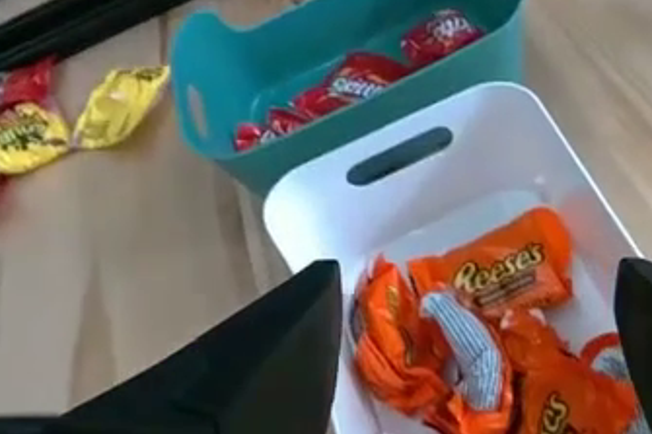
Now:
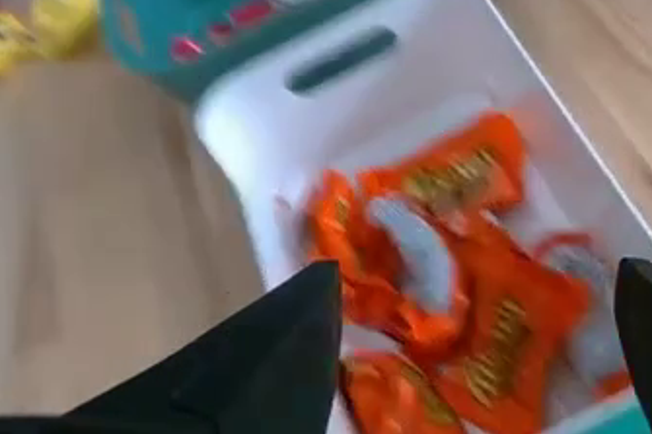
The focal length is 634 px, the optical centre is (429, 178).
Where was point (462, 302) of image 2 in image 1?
[508, 399]
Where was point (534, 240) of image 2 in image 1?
[581, 340]
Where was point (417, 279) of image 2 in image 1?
[465, 373]
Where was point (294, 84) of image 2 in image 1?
[353, 176]
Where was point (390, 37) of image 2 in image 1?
[447, 136]
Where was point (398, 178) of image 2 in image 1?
[448, 270]
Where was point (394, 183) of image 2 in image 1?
[444, 275]
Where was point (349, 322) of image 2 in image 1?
[395, 411]
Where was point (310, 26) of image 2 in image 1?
[370, 121]
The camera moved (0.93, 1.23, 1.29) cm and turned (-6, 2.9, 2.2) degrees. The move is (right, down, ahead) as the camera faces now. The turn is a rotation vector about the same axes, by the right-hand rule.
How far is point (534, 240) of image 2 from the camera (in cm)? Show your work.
Same point in image 1: (581, 340)
Lens distortion: small
With the camera's turn undone = (581, 340) rotated by (6, -2.9, -2.2) degrees = (549, 264)
Parallax in y = 264 − 240 = 24 px
Pixels from centre = 264 − 178 = 86 px
Depth = (focal length × move down − pixels from centre × move ahead) ÷ parallax = (634 × 1.23 − 86 × 1.29) ÷ 24 = (779.82 − 110.94) ÷ 24 = 668.88 ÷ 24 = 27.9 cm
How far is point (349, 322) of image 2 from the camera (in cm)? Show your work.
Same point in image 1: (395, 411)
Lens distortion: small
With the camera's turn undone = (395, 411) rotated by (6, -2.9, -2.2) degrees = (372, 341)
Parallax in x = 372 − 349 = 23 px
Pixels from centre = 372 − 429 = -57 px
Depth = (focal length × move right − pixels from centre × move ahead) ÷ parallax = (634 × 0.93 − (-57) × 1.29) ÷ 23 = (589.62 − (-73.53)) ÷ 23 = 663.15 ÷ 23 = 28.8 cm
